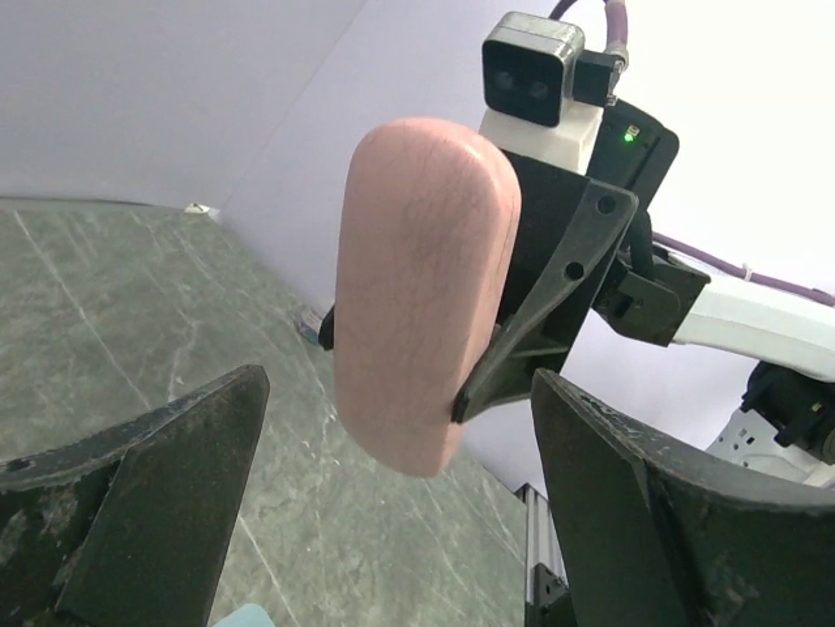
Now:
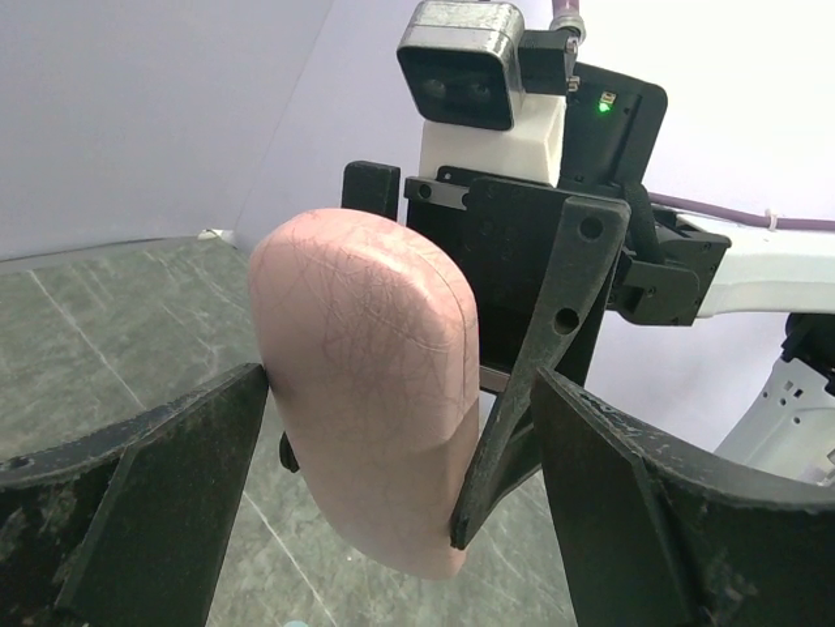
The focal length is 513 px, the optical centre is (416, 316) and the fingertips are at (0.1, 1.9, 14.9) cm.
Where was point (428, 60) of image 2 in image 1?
[506, 55]
